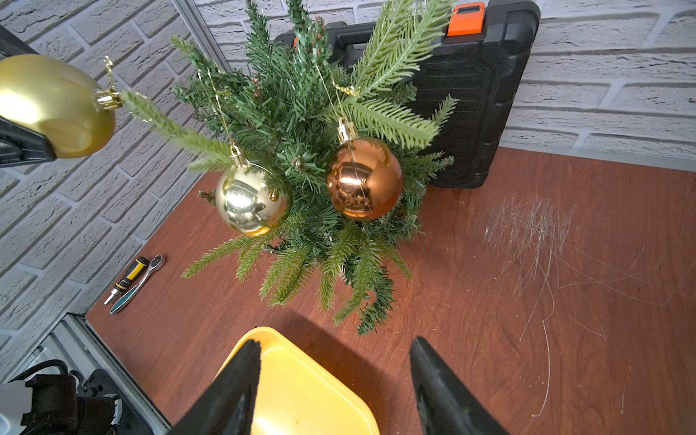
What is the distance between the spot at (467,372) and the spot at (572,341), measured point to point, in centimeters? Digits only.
14.3
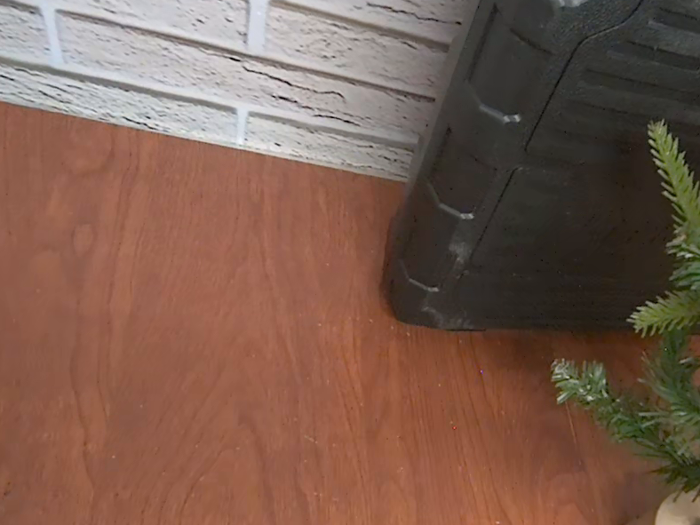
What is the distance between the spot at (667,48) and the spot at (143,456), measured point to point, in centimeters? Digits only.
34.9
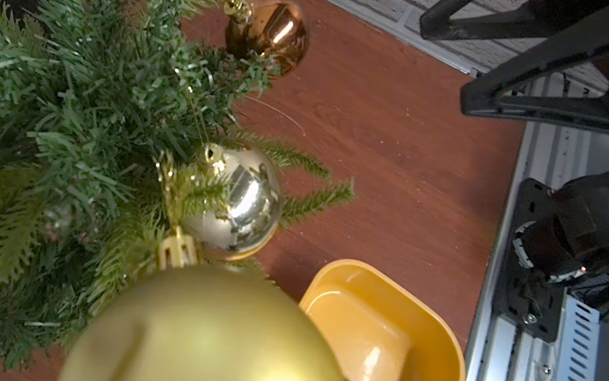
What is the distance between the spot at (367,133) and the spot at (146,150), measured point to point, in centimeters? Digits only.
49.5
